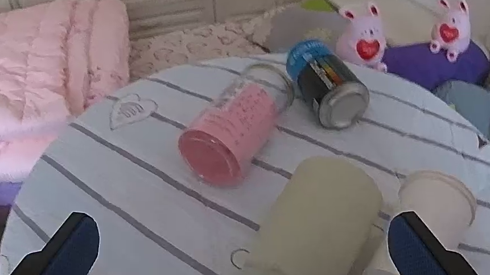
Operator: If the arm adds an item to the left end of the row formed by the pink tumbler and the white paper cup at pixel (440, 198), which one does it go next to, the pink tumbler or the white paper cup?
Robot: The pink tumbler.
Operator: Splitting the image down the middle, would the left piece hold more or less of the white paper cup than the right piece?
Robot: Less.
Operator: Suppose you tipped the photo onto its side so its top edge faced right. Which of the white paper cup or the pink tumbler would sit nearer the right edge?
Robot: The pink tumbler.
